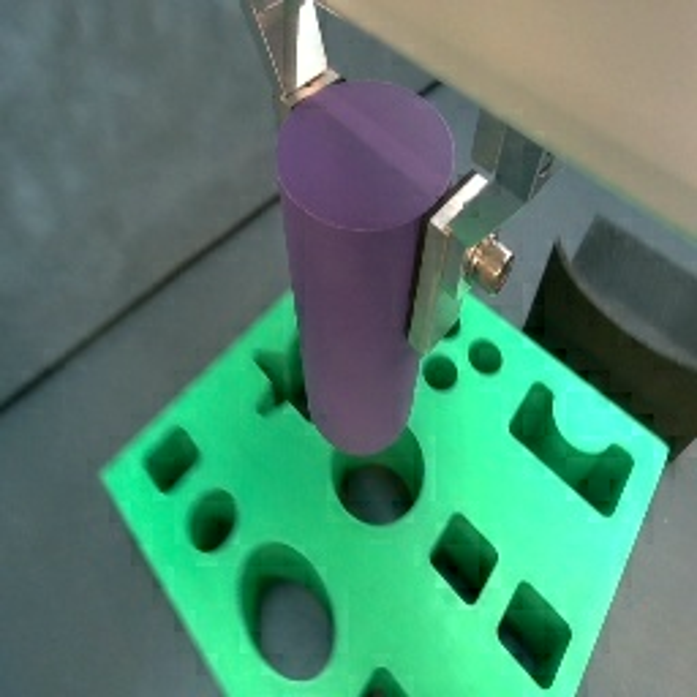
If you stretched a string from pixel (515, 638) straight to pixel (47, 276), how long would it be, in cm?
37.7
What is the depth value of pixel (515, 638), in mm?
237
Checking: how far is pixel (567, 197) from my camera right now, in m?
0.426
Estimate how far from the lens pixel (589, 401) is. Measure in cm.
25.5
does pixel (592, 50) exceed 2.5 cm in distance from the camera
yes
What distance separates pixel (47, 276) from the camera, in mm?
329
